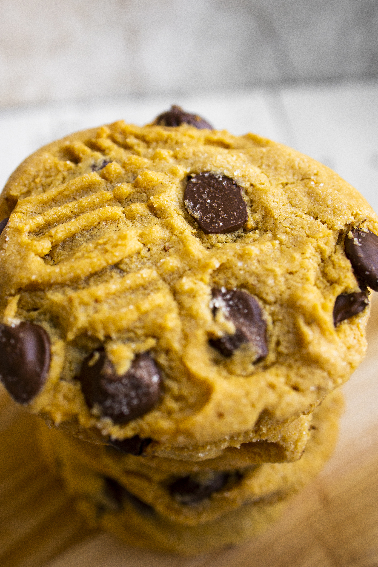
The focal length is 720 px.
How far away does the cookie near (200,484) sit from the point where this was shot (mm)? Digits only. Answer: 179
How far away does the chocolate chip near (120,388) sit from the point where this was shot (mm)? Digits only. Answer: 132
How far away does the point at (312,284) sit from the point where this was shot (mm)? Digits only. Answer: 142
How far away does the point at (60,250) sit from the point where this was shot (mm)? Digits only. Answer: 147
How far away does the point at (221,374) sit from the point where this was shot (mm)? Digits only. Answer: 135
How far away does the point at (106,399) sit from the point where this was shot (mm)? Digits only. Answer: 132
